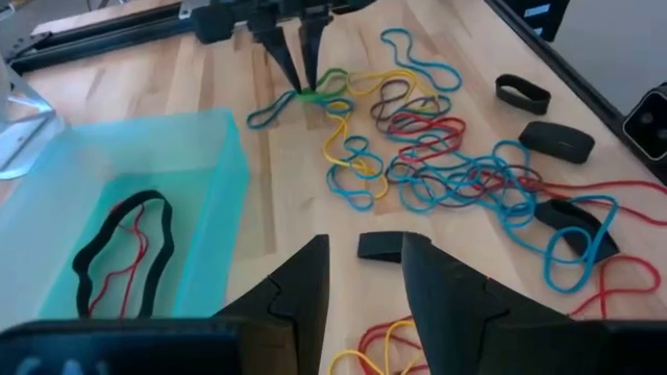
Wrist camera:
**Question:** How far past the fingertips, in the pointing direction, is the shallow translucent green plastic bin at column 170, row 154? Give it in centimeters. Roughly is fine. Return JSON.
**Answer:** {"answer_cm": 24}

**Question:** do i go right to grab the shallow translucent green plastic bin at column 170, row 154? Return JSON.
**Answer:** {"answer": false}

